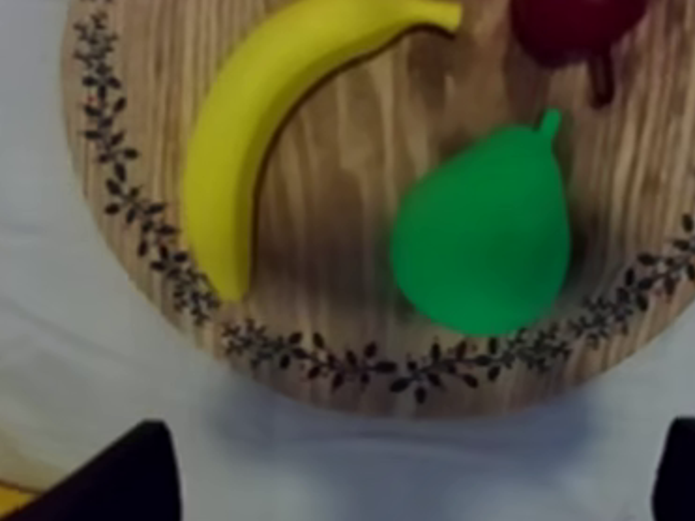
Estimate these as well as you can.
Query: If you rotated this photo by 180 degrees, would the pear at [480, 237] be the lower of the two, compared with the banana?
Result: no
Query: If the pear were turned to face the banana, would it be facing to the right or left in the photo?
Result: left
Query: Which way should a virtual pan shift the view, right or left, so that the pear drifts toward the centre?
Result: right
